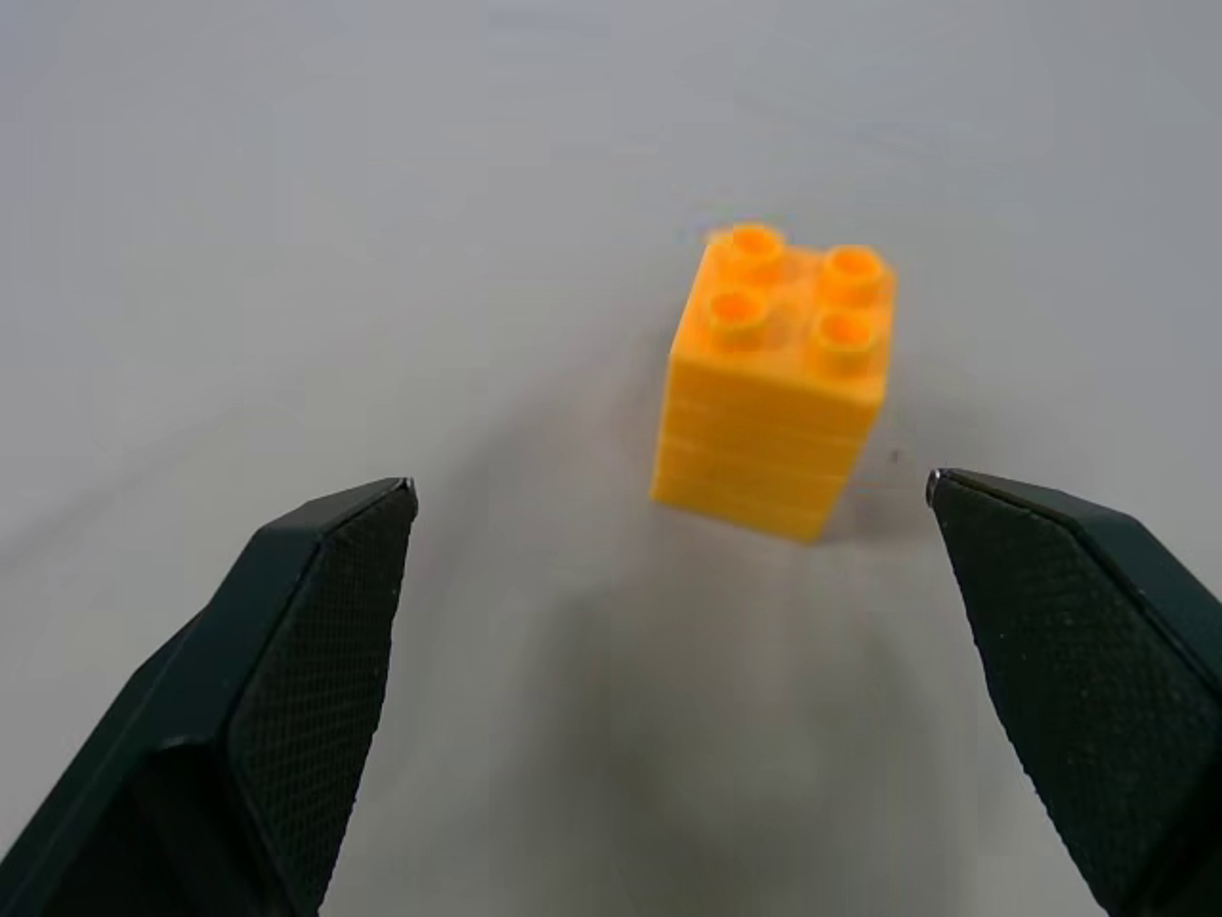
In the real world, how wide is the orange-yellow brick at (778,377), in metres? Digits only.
0.033
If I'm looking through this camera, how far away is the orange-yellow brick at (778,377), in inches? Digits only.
4.5
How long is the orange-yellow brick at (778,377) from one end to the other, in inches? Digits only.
2.0
